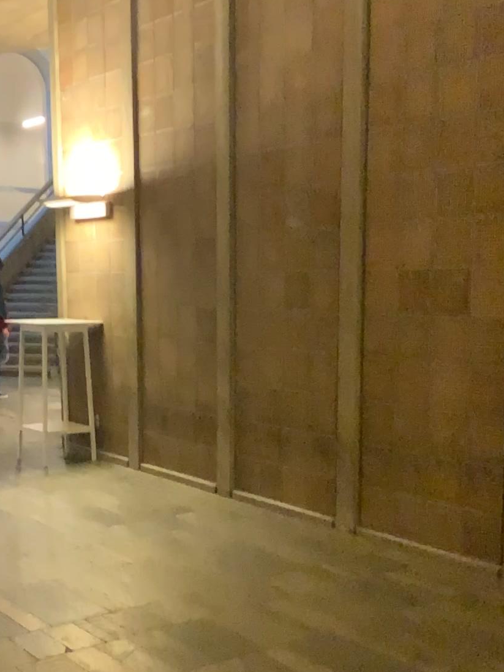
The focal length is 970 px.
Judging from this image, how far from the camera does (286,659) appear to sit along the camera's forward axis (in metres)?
3.80

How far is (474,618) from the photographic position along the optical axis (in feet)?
14.1

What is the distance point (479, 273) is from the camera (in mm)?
4966

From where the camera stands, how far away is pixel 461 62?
5058 mm

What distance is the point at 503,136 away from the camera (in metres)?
4.84
